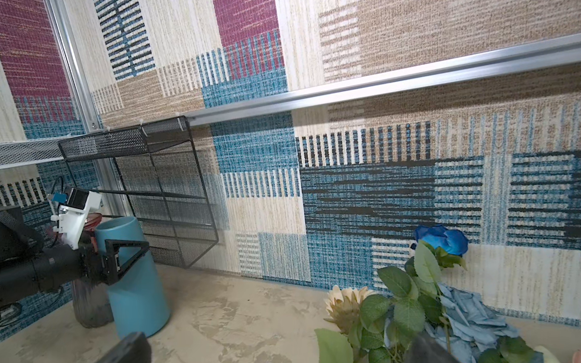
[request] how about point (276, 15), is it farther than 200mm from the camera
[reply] Yes.
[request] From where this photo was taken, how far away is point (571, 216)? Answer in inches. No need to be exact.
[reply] 17
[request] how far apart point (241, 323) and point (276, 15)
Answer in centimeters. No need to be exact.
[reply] 55
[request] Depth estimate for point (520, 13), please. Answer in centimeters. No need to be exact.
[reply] 39
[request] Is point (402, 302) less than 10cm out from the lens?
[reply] No.
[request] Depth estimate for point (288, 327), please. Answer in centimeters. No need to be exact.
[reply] 49
